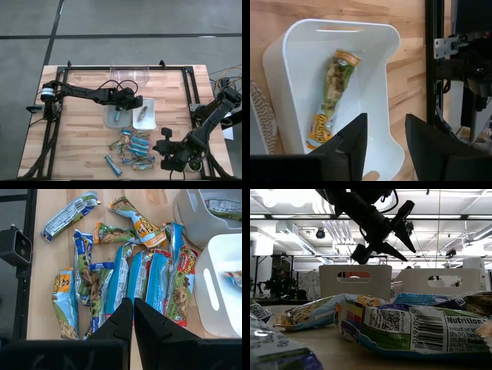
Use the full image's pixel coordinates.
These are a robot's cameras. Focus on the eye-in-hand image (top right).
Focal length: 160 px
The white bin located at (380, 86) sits 0.125 m from the gripper's fingertips.
